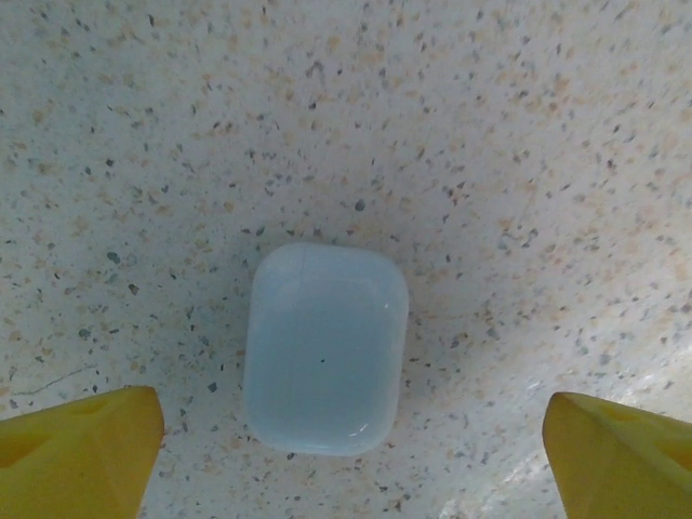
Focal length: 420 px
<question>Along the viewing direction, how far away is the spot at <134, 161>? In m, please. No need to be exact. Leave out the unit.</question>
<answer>0.13</answer>
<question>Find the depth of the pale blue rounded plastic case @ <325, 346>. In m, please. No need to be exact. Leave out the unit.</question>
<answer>0.11</answer>
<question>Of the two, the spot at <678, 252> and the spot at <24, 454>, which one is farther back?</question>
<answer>spot at <678, 252></answer>
